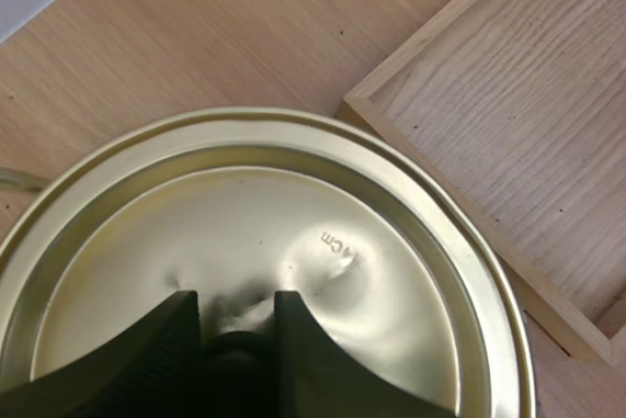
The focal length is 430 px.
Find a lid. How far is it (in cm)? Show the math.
Pixel: (229, 204)
Endpoints: (2, 244), (514, 301)
Size in pixels = √((514 − 2)² + (301 − 244)²) = 515 px
Physical size ≈ 15.7 cm
Distance from the camera = focal length × physical size ÷ size in pixels = 430 × 15.7 ÷ 515 = 13.1 cm
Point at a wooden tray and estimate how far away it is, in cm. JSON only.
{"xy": [502, 97], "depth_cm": 20.8}
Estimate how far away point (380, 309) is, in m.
0.132
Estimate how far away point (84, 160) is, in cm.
13.3
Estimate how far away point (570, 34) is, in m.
0.214
